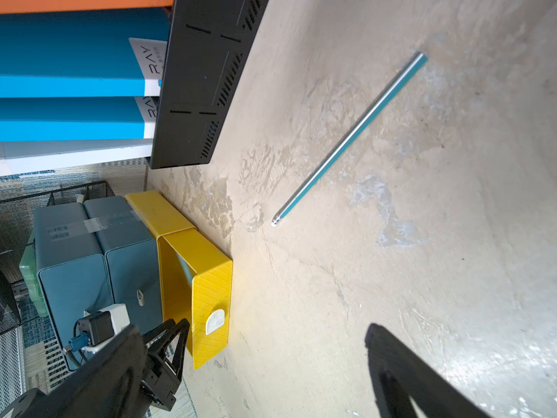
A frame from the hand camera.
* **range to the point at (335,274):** 9.3 inches.
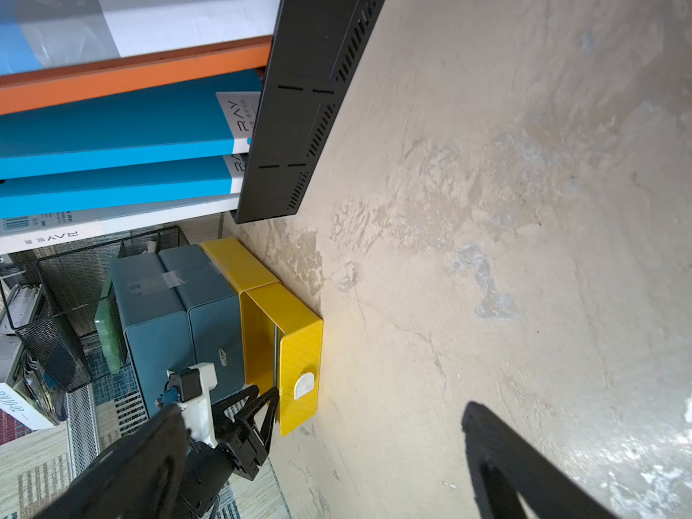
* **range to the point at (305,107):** 11.0 inches.
